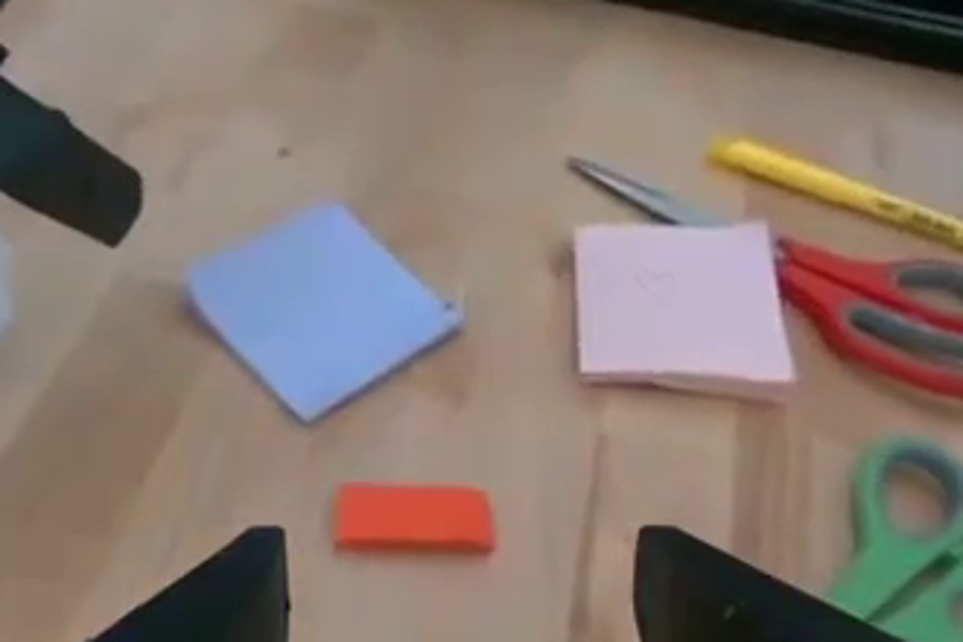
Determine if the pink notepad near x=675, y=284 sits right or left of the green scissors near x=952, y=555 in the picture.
left
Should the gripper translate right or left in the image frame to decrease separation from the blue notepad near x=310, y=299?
left
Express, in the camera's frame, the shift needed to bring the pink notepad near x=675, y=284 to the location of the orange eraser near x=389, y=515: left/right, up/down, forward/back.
left by 4.3 inches, down by 3.2 inches and back by 2.6 inches
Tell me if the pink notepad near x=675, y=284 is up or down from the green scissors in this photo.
up
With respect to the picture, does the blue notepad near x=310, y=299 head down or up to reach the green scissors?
down
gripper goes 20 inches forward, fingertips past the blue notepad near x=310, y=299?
yes
